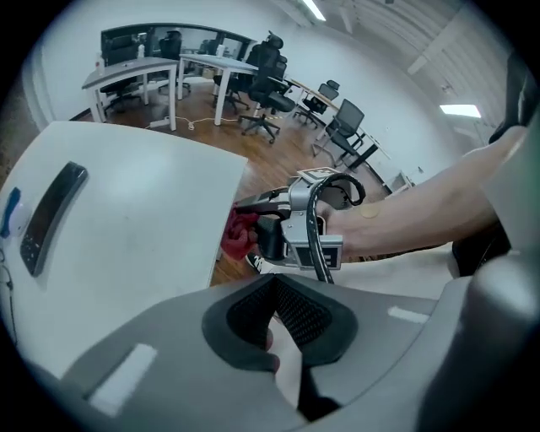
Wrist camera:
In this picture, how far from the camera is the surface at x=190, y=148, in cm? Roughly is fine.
17 centimeters.

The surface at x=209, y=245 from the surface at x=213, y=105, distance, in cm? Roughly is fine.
251 centimeters.

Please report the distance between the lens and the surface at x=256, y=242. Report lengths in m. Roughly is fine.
0.21 meters.

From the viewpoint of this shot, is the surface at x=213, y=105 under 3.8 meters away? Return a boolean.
True

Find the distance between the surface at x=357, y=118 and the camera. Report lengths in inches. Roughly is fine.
64 inches.

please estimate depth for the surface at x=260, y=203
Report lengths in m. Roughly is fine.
0.20 meters.

